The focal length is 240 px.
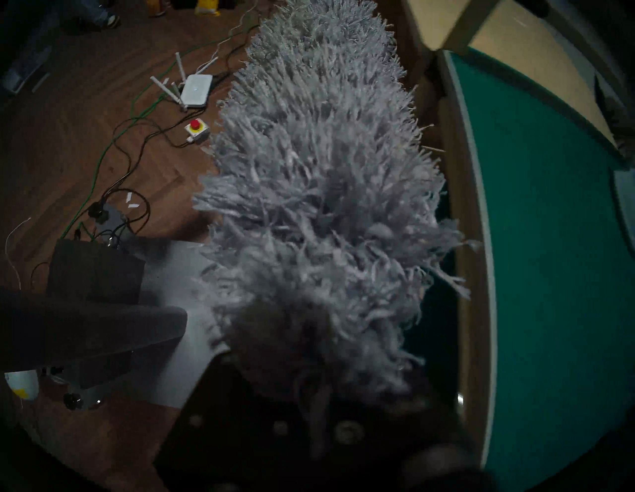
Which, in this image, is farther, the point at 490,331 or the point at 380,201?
the point at 490,331

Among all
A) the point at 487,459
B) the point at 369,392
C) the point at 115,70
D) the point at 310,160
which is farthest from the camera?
the point at 115,70

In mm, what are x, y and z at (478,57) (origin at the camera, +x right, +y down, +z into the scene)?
(196, -225, 233)

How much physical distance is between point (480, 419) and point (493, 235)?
0.450 feet

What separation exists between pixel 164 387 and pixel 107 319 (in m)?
0.48

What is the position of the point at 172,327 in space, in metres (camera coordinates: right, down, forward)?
(-0.394, 0.228, 0.633)

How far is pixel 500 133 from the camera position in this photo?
203 millimetres

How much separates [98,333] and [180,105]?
1.10m

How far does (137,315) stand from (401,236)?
57.1 centimetres

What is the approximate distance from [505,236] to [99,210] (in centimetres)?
104.5

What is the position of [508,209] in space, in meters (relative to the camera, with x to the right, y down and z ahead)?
(0.161, -0.030, 0.181)

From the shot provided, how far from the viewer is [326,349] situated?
61 mm

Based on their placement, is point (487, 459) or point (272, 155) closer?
point (272, 155)

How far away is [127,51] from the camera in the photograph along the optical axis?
1.09 m

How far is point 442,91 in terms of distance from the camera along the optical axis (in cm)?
23.4

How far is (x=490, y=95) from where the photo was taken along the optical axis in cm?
21.6

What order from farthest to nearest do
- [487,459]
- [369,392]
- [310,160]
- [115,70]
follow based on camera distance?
[115,70], [487,459], [310,160], [369,392]

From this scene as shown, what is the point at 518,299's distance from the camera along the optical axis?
163 millimetres

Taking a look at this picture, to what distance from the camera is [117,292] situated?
602mm

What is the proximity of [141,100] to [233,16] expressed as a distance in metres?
0.84

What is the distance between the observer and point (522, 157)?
20.1cm

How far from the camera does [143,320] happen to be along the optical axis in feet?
1.58

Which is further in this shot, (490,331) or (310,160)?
(490,331)
